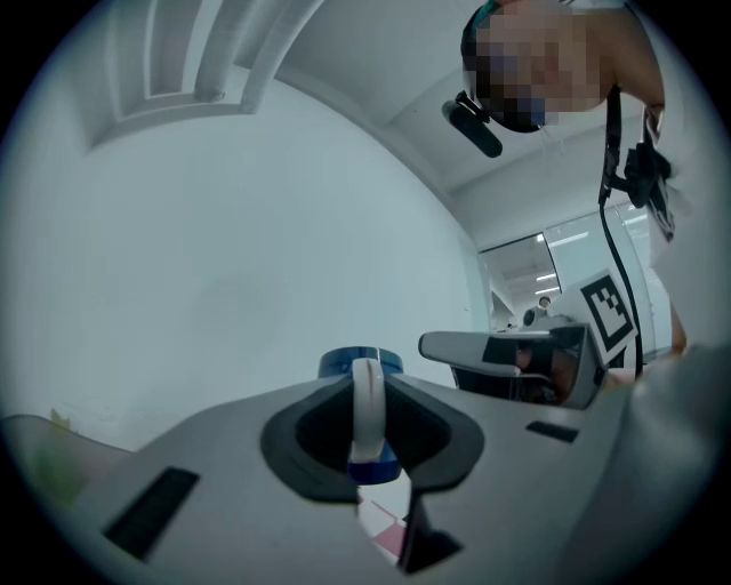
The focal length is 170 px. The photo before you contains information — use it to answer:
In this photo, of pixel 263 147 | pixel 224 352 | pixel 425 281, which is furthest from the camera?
pixel 425 281

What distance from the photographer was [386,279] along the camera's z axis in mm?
635

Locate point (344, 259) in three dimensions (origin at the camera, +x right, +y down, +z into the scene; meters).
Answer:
(-0.059, -0.100, 0.533)

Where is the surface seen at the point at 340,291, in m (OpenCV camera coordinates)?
(-0.066, 0.000, 0.506)

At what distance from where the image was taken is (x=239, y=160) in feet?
1.137

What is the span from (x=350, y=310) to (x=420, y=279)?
42.0 centimetres

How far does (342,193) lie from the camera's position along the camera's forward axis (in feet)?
1.896

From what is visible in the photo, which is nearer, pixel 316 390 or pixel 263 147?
pixel 316 390

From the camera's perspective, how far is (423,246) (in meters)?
0.842

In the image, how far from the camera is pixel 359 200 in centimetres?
62.6

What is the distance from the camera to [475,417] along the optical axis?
0.054 m

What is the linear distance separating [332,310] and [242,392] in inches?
11.90

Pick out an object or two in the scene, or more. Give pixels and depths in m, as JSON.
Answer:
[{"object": "handle", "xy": [366, 415], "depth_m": 0.086}, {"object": "cup", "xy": [360, 365], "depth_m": 0.098}]

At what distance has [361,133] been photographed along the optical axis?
29.00 inches

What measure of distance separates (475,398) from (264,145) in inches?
27.98

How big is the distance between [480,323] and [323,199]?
1329 mm

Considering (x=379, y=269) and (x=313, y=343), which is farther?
(x=379, y=269)

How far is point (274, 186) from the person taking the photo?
0.417 meters
